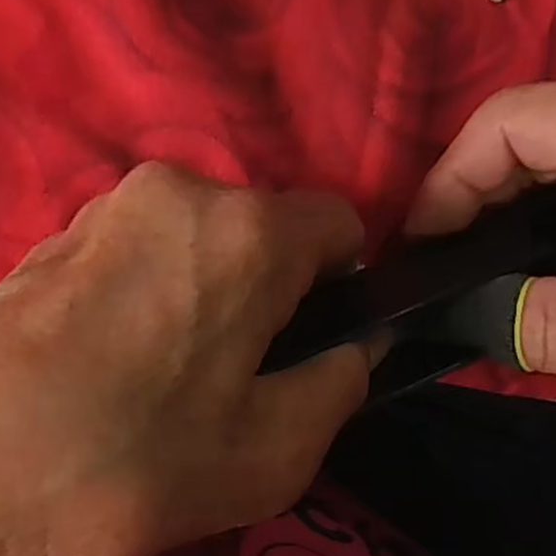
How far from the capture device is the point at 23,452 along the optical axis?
0.384 feet

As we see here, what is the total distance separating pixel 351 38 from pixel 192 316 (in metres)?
0.122

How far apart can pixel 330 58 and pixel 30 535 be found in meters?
0.162

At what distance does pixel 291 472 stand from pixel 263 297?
36mm

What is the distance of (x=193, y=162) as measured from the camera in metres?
0.212

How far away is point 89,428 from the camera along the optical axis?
0.398 ft

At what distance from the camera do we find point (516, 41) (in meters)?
0.234

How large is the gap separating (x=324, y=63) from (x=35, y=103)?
0.285 feet

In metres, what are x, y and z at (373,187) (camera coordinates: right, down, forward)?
(0.029, -0.027, 0.223)

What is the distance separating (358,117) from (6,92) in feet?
0.342

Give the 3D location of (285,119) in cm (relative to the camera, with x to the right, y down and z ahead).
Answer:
(0.2, -4.8, 21.9)

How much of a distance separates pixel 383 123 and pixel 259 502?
5.02 inches

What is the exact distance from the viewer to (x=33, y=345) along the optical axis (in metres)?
0.129

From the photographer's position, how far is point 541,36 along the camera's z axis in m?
0.235

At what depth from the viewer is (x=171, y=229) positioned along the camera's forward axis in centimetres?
14.7

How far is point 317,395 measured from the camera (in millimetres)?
160

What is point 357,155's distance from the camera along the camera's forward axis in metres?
0.224

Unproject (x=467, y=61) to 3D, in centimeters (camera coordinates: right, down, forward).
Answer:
(5.8, -6.7, 23.0)
